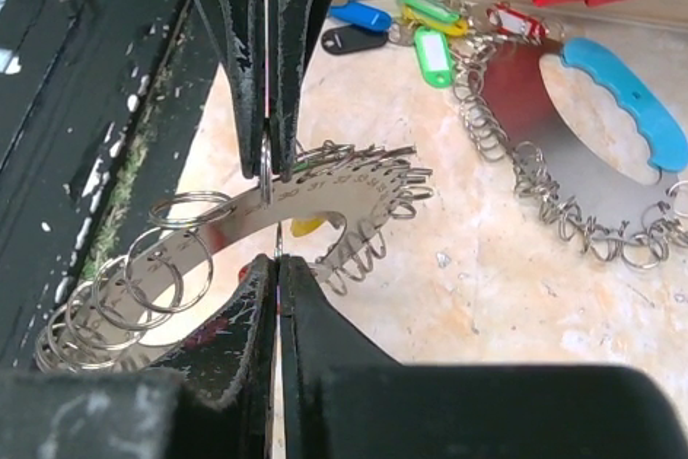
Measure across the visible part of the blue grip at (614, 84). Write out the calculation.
Actual span: about 11.5 cm
Endpoints: (575, 38), (685, 167)
Span in the image = sqrt((685 - 575)^2 + (167 - 38)^2) = 170 px
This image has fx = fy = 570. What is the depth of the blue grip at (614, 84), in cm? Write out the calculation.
Depth = focal length * actual span / span in the image = 570 * 11.5 / 170 = 38.6 cm
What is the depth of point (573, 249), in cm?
34.6
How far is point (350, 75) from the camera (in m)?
0.389
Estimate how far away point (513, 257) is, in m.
0.341
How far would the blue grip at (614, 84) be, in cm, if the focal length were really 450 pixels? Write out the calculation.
Depth = focal length * actual span / span in the image = 450 * 11.5 / 170 = 30.4 cm
